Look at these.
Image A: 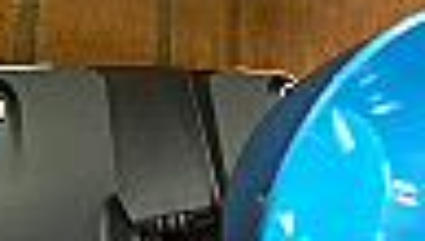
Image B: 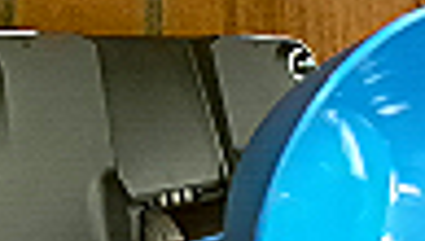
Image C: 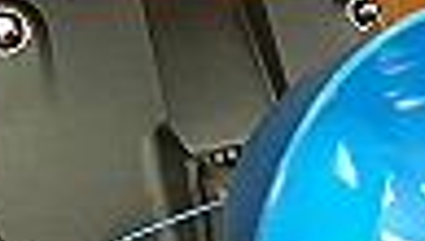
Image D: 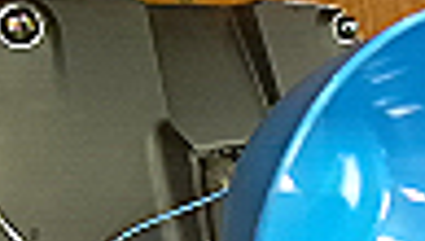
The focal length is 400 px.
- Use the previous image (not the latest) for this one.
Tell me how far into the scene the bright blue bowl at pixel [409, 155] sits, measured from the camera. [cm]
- About 20.0 cm.
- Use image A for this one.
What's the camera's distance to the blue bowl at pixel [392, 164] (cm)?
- About 20.7 cm.
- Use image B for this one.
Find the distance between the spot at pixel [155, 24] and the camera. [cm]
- About 91.1 cm.
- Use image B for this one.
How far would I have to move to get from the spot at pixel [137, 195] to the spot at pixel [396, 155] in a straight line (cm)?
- About 39.7 cm.
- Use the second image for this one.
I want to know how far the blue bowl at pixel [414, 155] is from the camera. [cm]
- About 19.9 cm.
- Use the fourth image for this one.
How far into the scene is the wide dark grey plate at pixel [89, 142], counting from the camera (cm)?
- About 44.7 cm.
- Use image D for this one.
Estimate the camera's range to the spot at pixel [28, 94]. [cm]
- About 42.9 cm.
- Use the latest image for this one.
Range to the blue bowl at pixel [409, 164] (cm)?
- About 20.5 cm.
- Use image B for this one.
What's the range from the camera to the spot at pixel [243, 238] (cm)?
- About 13.7 cm.
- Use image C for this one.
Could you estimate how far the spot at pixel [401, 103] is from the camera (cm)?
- About 18.8 cm.
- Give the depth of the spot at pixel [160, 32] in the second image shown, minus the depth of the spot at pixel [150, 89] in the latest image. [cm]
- 41.5 cm.
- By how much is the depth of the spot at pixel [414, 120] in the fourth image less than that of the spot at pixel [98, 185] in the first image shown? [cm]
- 33.7 cm.
